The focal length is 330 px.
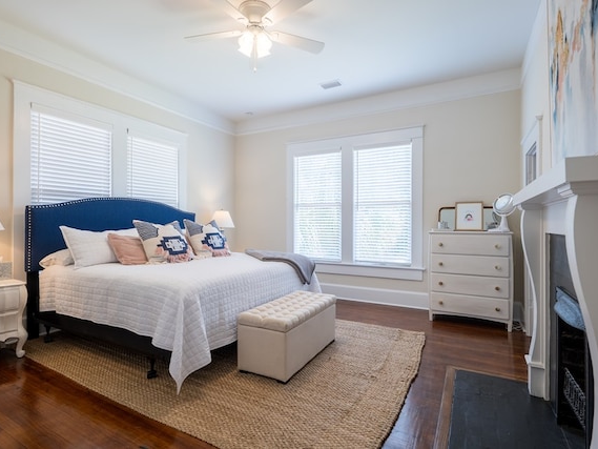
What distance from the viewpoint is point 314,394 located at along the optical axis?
2.06 metres

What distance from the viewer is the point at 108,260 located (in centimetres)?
303

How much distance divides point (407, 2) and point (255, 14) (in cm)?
118

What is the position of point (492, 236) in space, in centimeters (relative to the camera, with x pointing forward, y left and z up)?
(346, -202, -12)

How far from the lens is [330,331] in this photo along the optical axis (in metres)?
2.85

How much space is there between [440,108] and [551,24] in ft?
6.45

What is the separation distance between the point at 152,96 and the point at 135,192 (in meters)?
1.26

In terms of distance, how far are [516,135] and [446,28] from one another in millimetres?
1589

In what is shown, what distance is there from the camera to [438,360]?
2.63m

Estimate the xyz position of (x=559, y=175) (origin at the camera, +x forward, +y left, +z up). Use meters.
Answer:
(1.03, -0.80, 0.15)

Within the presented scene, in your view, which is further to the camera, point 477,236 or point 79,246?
point 477,236

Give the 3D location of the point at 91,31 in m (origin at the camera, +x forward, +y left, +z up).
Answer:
(2.88, 1.86, 1.73)

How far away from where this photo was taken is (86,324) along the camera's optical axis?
2.57 m

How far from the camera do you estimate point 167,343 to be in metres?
2.04

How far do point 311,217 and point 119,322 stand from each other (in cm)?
315

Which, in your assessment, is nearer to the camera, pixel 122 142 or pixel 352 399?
pixel 352 399

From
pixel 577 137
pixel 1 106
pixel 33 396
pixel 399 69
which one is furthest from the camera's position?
pixel 399 69

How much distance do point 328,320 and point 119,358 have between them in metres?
1.73

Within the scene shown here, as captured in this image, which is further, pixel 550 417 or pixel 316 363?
pixel 316 363

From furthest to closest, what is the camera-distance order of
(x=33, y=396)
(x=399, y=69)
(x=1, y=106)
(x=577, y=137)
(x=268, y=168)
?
(x=268, y=168)
(x=399, y=69)
(x=1, y=106)
(x=33, y=396)
(x=577, y=137)

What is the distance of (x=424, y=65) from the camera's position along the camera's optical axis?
3.61m

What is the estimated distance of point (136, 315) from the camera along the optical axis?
224cm

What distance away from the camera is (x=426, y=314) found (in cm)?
394
